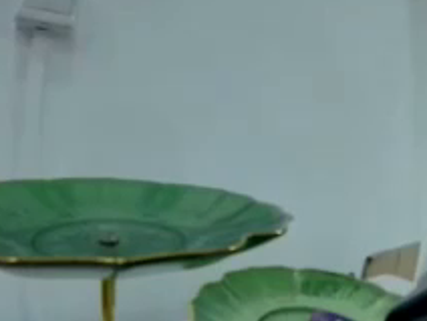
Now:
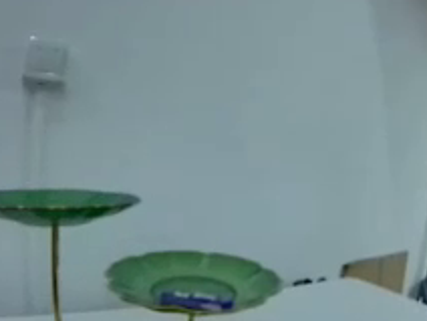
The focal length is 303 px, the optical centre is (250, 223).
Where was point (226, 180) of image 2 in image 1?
[263, 164]
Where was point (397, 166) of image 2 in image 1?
[419, 154]
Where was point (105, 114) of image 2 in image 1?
[125, 73]
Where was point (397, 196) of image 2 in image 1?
[416, 185]
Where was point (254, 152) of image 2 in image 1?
[293, 132]
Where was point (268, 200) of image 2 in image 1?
[304, 188]
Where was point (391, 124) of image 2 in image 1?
[417, 108]
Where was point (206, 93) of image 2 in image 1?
[246, 58]
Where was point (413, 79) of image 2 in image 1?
out of view
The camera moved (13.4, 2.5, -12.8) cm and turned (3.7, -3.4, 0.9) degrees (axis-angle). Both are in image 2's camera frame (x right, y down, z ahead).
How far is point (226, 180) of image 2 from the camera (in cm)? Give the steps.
Same point in image 1: (263, 164)
Lens distortion: small
Corrected for the turn = (263, 164) rotated by (-3.7, 3.4, -0.9) degrees = (280, 184)
Shift in x = 280 - 226 = 54 px
Pixels from centre = 280 - 250 = 30 px
Depth = (focal length * move right - pixels from centre * move ahead) / shift = (303 * 13.4 - 30 * (-12.8)) / 54 = (4060.2 - (-384)) / 54 = 4444.2 / 54 = 82.3 cm
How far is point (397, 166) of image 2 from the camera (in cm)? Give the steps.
Same point in image 1: (419, 154)
Lens distortion: too large to triangulate
Estimated depth ≈ 137.0 cm
